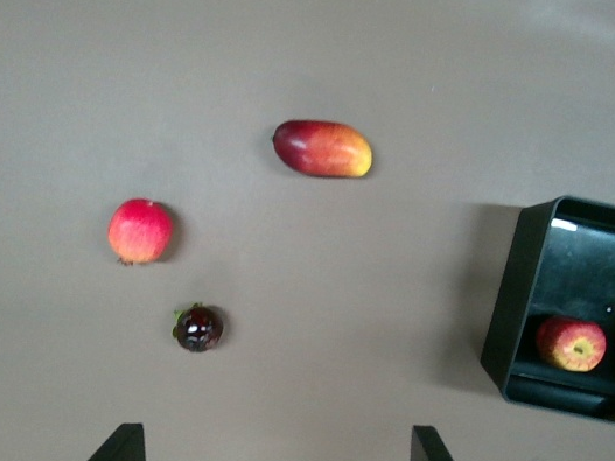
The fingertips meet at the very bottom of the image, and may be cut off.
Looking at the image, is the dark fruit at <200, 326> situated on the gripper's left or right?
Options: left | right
left
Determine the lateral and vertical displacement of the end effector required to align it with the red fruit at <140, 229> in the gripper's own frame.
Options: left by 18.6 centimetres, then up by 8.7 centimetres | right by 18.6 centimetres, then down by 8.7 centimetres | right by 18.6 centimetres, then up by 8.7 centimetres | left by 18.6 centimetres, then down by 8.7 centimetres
left by 18.6 centimetres, then up by 8.7 centimetres
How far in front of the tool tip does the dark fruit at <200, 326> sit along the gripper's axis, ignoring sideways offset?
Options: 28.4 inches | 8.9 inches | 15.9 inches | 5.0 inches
15.9 inches
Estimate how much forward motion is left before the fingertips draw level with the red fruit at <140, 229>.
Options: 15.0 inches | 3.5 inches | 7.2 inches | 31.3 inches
15.0 inches
